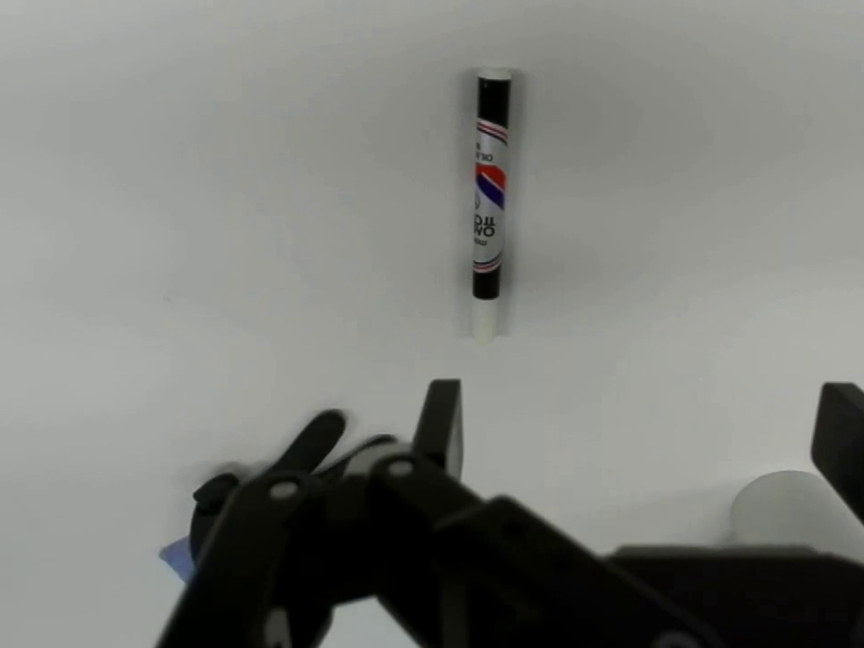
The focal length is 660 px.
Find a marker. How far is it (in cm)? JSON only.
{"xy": [493, 79], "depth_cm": 31.1}
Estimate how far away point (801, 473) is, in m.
0.441
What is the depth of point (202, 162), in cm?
34.0
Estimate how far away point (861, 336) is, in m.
0.395
